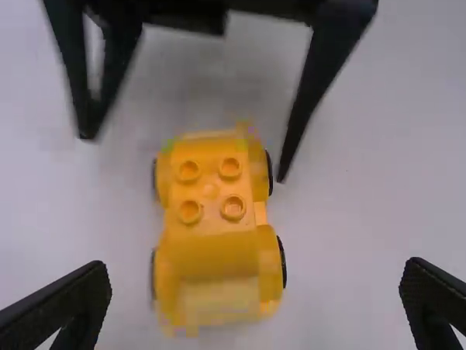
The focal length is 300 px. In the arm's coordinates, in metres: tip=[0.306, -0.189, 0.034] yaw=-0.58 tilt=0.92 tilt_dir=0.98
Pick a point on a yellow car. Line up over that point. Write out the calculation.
Yellow car: at (213, 234)
Where the gripper would land: (255, 286)
Offset right in the picture ≈ -0.016 m
Offset up in the picture ≈ 0.017 m
Picture right, in the arm's axes = (cos(yaw), sin(yaw)) = (cos(-0.58), sin(-0.58)) = (0.836, -0.548)
Picture up, in the arm's axes = (-sin(yaw), cos(yaw)) = (0.548, 0.836)
Move = offset right * picture right + offset up * picture up = -0.016 * (0.836, -0.548) + 0.017 * (0.548, 0.836) = (-0.004, 0.023) m
Target = tip + move = (0.306, -0.189) + (-0.004, 0.023) = (0.302, -0.166) m
Length of the move = sqrt((-0.004)^2 + 0.023^2) = 0.023 m
Lined up already (within 0.02 m)? 0.023 >= 0.02, so no
